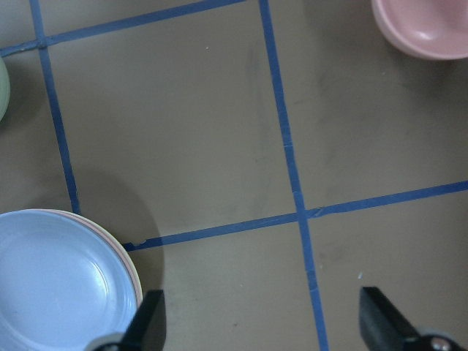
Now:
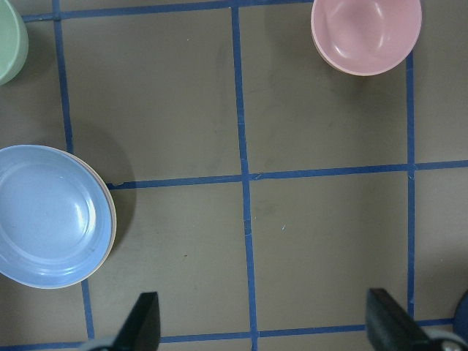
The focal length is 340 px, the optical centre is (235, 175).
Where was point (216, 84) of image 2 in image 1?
[250, 99]
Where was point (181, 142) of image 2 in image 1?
[213, 180]
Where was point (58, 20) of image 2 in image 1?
[44, 47]
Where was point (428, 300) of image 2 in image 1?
out of view
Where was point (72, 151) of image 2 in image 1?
[77, 208]
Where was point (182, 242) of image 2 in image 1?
[229, 308]
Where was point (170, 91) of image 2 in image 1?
[191, 117]
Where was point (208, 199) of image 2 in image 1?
[257, 249]
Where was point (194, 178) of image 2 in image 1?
[235, 223]
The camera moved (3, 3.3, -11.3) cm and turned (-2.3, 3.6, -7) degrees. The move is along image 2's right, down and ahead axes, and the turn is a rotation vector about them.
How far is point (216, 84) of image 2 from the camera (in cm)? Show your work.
In image 1: (250, 99)
Lens distortion: small
Corrected for the turn = (250, 99) rotated by (2.3, -3.6, 7) degrees = (239, 86)
Shift in x = 239 - 216 = 23 px
Pixels from centre = 239 - 235 = 4 px
Depth = (focal length · move right - pixels from centre · move ahead) / shift = (340 · 3 - 4 · (-11.3)) / 23 = (1020 - (-45.2)) / 23 = 1065.2 / 23 = 46.3 cm
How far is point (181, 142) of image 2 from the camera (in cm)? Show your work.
In image 1: (213, 180)
Lens distortion: small
Corrected for the turn = (213, 180) rotated by (2.3, -3.6, 7) degrees = (192, 162)
Shift in y = 162 - 142 = 20 px
Pixels from centre = 162 - 175 = -13 px
Depth = (focal length · move down - pixels from centre · move ahead) / shift = (340 · 3.3 - (-13) · (-11.3)) / 20 = (1122 - 146.9) / 20 = 975.1 / 20 = 48.8 cm
